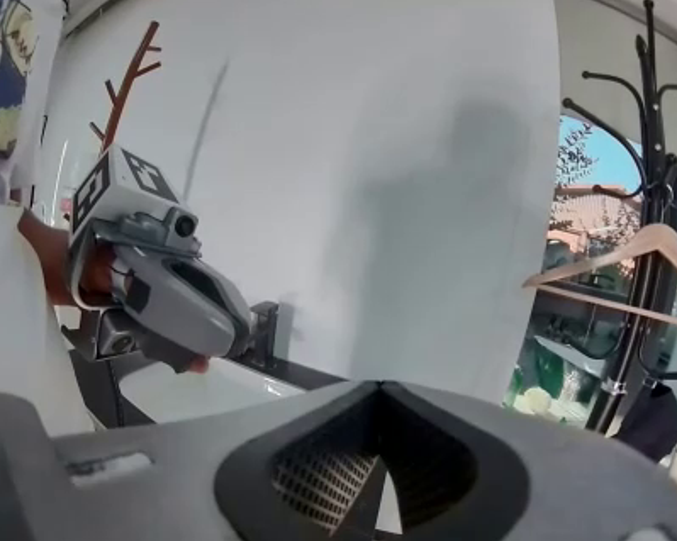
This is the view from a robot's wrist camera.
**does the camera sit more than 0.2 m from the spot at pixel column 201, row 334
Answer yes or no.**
no

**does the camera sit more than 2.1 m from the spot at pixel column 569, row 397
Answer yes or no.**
no

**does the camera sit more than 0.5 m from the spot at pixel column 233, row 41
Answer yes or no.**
yes

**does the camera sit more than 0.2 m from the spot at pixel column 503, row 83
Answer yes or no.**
yes

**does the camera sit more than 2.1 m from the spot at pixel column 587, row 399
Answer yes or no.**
no

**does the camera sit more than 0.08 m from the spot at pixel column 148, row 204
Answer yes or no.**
yes

